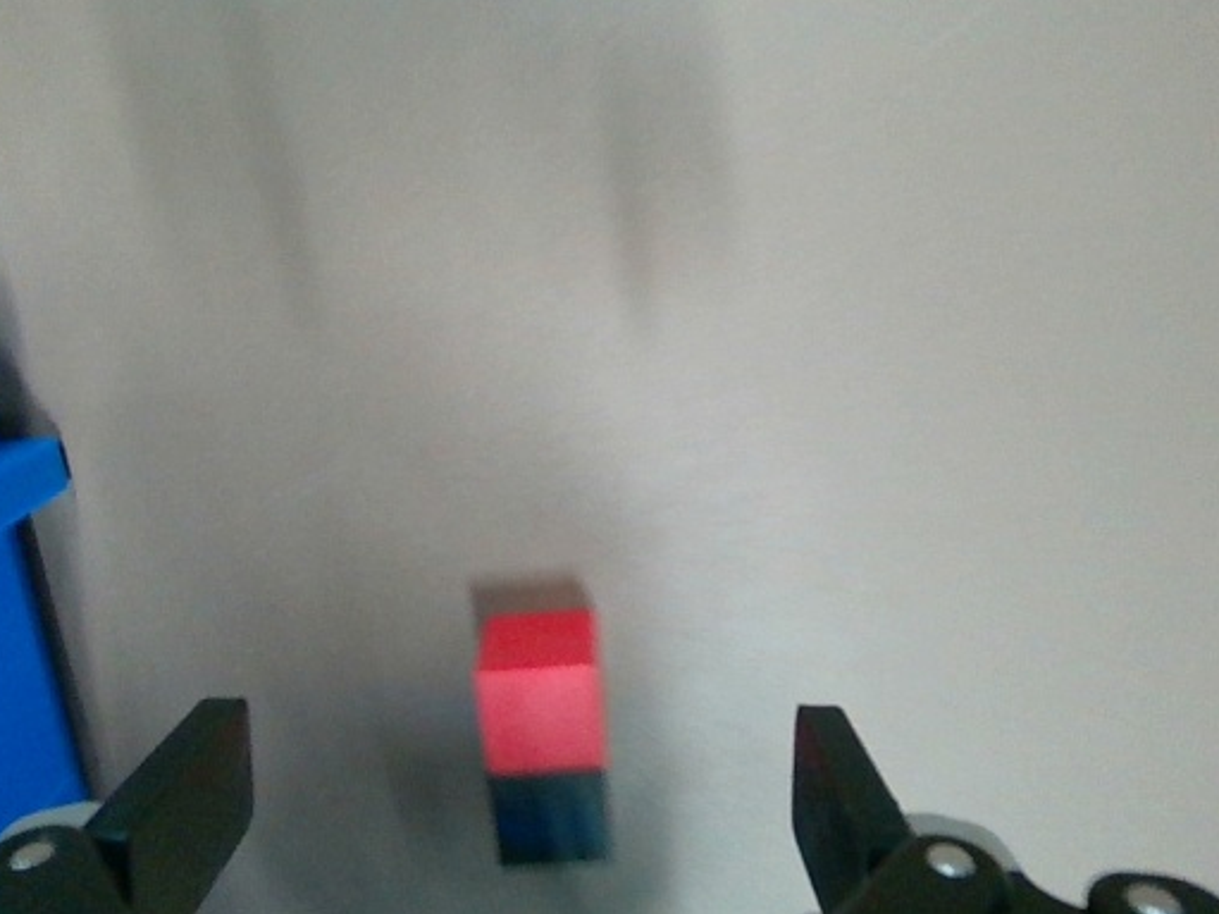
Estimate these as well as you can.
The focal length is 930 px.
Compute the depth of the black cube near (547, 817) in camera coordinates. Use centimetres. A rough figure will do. That's 26 centimetres.
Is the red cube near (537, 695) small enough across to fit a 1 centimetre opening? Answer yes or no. no
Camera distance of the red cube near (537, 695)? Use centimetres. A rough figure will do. Somewhere near 25 centimetres.
